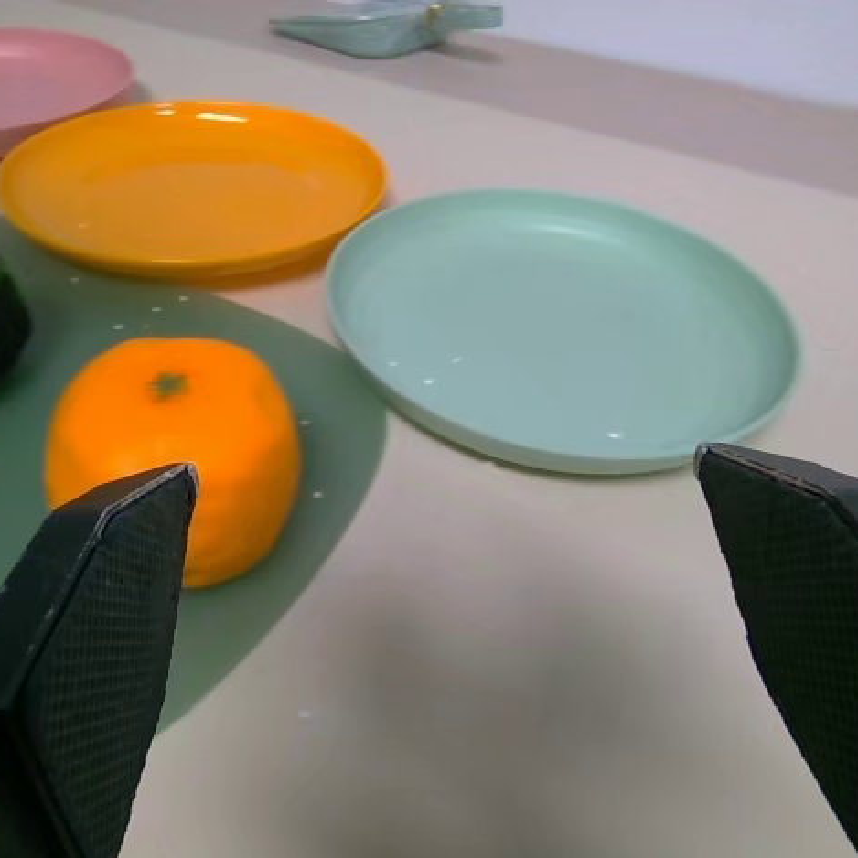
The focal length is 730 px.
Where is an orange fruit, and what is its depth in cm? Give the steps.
Location: (152, 403)
Edges: (71, 383), (289, 510)
Size in the image = sqrt((289 - 71)**2 + (510 - 383)**2) = 252 px
True size ~ 6.8 cm
Depth = focal length * true size / size in the image = 730 * 6.8 / 252 = 19.7 cm
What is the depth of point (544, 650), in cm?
20.3
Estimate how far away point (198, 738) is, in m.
0.179
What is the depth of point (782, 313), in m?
0.308
